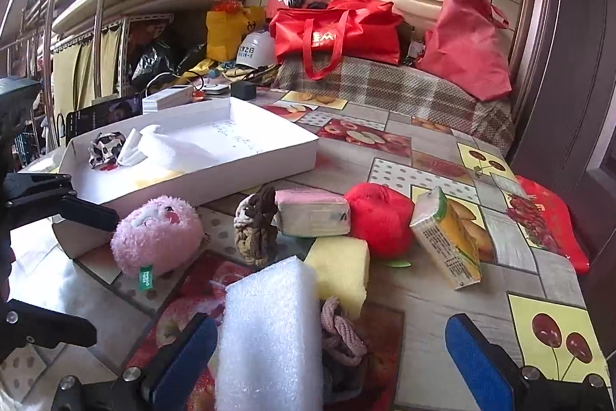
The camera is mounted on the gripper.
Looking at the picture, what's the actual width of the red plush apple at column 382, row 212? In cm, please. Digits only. 4.5
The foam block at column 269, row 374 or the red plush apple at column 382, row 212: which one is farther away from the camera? red plush apple
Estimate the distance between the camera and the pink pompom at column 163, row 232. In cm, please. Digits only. 15.8
